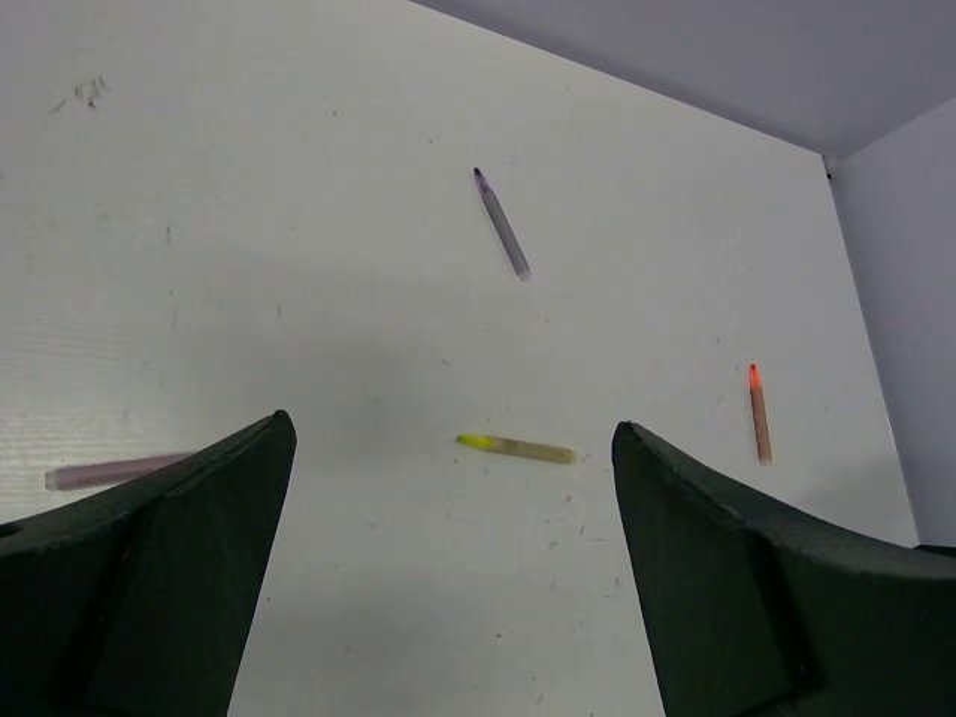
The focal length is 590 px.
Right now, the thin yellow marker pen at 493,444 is 12.0 inches from the gripper tips.
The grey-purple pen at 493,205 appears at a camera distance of 19.9 inches.
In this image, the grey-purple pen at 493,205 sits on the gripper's right.
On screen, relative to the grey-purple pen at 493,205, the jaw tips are lower.
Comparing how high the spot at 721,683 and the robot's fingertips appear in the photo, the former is lower.
